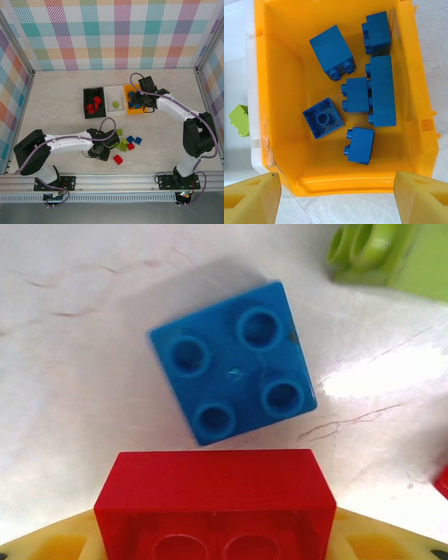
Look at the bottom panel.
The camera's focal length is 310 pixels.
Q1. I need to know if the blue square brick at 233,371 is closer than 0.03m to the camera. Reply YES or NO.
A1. NO

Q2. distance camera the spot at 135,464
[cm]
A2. 7.5cm

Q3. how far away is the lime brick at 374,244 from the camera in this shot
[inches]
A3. 2.2in

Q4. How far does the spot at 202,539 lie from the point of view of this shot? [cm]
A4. 6.8cm

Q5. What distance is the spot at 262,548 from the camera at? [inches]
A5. 2.8in

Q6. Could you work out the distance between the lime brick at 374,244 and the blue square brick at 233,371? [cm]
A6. 3.7cm

